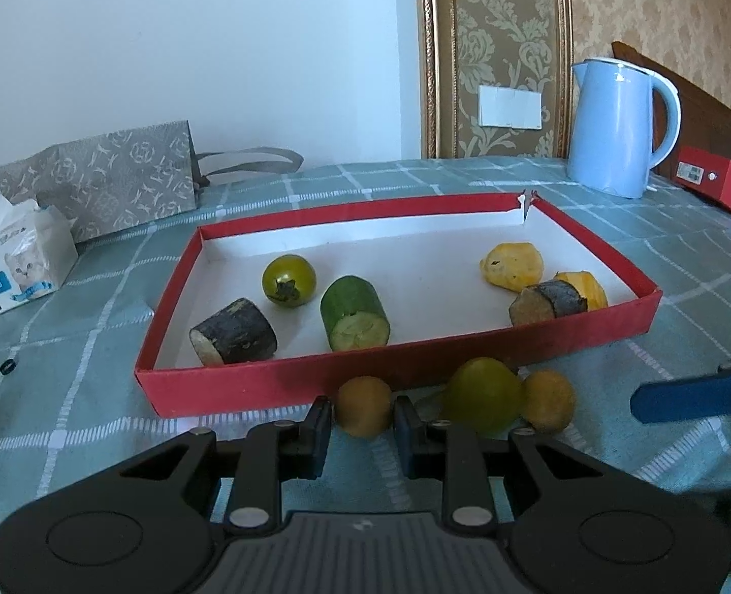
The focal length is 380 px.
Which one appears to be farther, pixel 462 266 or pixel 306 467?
pixel 462 266

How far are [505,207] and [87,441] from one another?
392 millimetres

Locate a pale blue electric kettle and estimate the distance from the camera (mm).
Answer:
(620, 129), 479 mm

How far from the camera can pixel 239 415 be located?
175 millimetres

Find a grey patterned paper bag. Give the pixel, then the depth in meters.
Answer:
(106,190), 0.382 meters

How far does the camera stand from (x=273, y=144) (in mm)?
715

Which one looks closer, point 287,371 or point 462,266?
point 287,371

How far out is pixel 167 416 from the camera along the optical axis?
0.168m

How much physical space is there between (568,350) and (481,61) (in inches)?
27.68

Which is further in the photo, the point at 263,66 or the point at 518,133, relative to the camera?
the point at 518,133

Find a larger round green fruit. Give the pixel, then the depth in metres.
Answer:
(482, 396), 0.148 metres

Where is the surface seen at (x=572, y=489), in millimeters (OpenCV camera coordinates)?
(42, 38, 61)

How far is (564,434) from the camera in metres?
0.157

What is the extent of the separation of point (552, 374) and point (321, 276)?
0.181 meters

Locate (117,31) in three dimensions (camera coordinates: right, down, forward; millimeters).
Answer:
(-481, -530, 486)

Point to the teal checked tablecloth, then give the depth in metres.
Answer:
(112, 332), 0.234 metres

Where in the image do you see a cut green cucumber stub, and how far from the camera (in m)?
(355, 314), 0.191 m

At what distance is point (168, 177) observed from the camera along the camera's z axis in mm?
419

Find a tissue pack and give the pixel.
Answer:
(15, 276)

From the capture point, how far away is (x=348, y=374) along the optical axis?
172mm

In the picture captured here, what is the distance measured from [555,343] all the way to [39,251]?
0.437 metres

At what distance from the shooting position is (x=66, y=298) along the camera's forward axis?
284 mm

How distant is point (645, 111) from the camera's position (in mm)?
454
